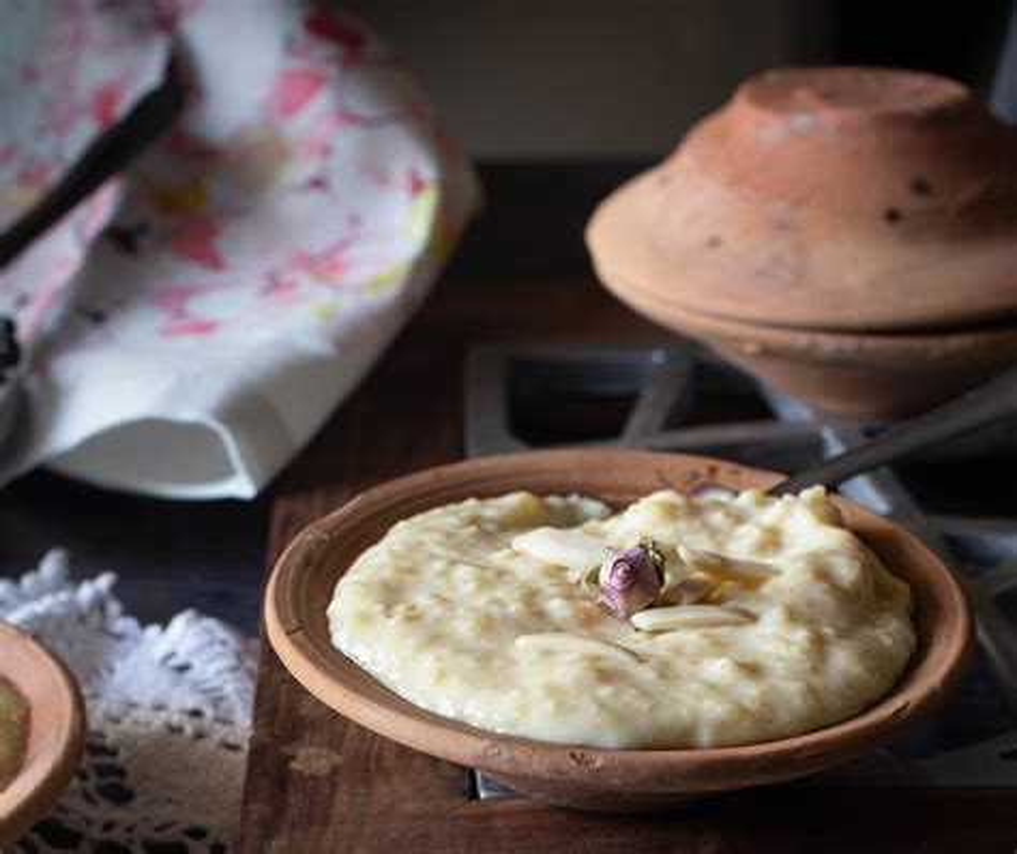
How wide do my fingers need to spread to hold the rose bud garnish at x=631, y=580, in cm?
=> around 1.1 cm
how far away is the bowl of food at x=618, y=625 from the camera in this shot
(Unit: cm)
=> around 48.8 cm
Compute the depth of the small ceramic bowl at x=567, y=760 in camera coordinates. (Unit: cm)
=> around 45.1 cm
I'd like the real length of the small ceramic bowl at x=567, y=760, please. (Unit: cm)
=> around 12.6 cm
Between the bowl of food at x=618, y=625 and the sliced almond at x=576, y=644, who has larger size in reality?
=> the bowl of food
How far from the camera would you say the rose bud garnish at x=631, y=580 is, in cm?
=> around 48.4 cm
